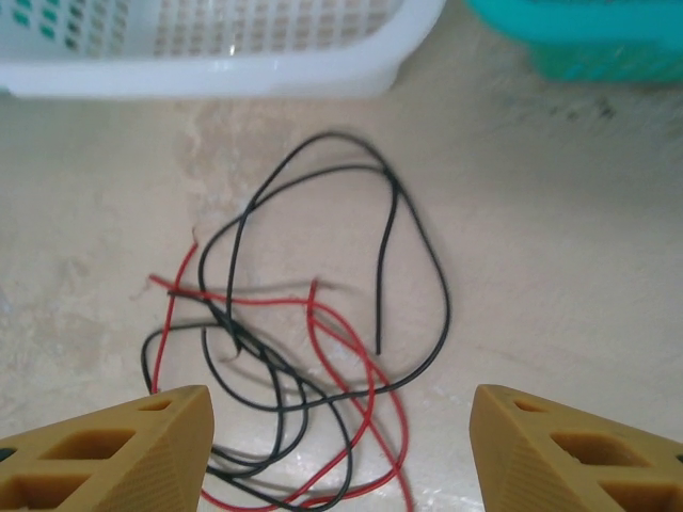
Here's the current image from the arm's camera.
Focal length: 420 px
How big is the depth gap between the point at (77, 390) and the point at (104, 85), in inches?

4.7

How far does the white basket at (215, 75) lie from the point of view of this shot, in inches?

6.6

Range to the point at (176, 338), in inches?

11.2

